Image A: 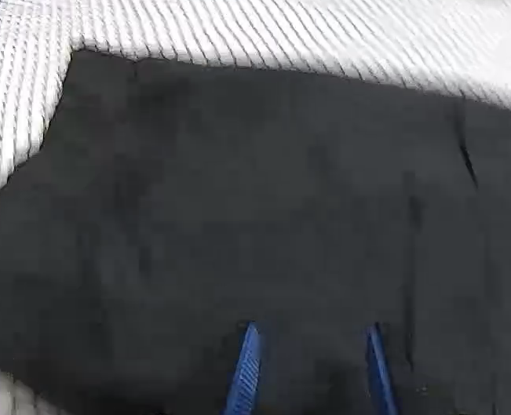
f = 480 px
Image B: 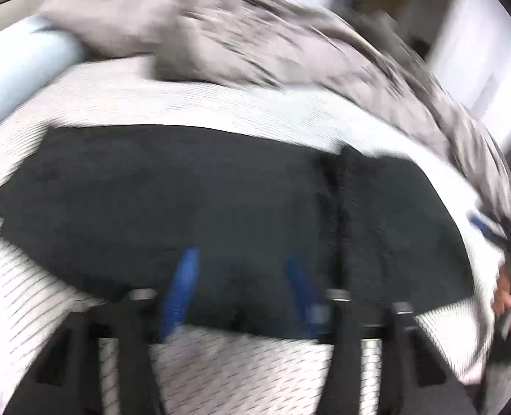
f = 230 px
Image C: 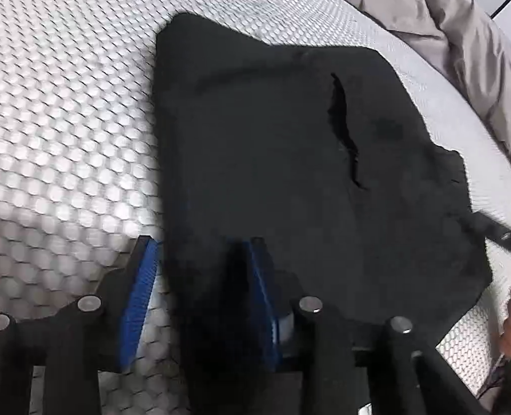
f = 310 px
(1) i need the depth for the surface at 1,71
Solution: Approximately 13.1 centimeters.
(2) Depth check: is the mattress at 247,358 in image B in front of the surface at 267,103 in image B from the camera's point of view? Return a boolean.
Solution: True
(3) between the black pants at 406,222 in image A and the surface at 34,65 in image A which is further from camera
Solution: The surface at 34,65 in image A is the more distant one.
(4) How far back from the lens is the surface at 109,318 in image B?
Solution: Approximately 6.2 centimeters.
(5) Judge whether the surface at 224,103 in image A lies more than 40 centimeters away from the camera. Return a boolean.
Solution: False
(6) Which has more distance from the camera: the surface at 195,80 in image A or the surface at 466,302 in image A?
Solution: The more distant is the surface at 195,80 in image A.
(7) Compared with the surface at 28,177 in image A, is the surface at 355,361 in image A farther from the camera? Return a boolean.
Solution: False
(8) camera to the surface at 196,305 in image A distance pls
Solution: I'd estimate 19.8 centimeters.
